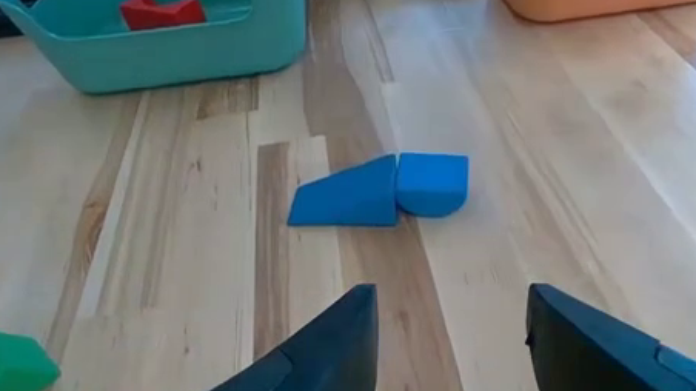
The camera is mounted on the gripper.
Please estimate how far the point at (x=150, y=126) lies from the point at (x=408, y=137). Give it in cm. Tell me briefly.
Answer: Approximately 18.0cm.
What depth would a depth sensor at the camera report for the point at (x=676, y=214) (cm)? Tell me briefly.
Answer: About 24.4cm.
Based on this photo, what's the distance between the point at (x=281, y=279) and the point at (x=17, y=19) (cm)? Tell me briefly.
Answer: The distance is about 25.9cm.
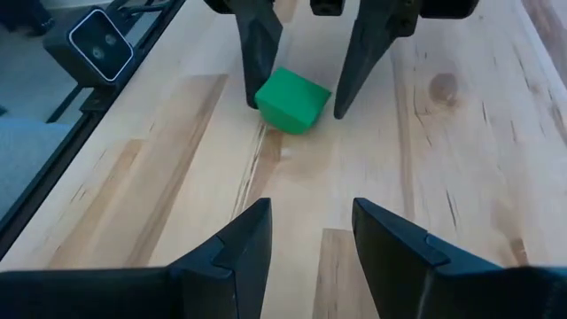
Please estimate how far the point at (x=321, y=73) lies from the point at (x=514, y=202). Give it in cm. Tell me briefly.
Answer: Approximately 14.0cm.
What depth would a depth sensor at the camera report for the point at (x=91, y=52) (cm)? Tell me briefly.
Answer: About 21.8cm.
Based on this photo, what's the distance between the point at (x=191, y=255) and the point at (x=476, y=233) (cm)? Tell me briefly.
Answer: The distance is about 12.7cm.
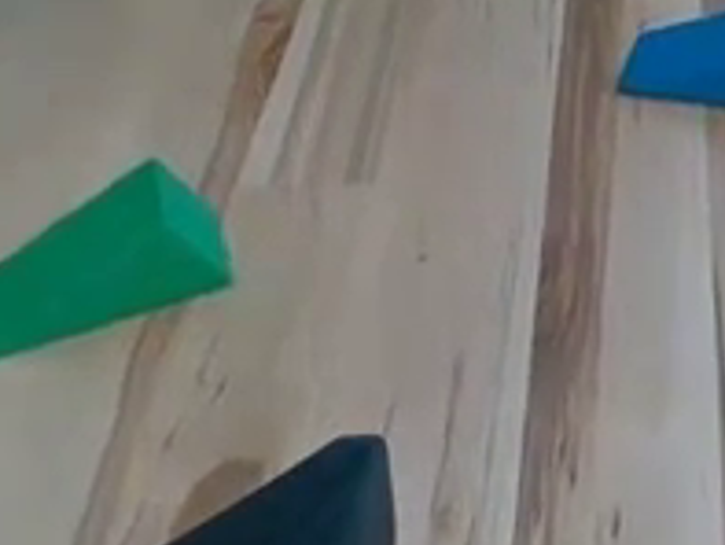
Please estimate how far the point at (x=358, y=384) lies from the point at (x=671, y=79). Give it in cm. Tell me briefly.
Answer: Approximately 13.0cm.
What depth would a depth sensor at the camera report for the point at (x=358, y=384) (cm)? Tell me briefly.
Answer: About 28.7cm.
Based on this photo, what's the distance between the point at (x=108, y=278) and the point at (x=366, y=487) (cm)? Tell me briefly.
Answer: The distance is about 22.2cm.
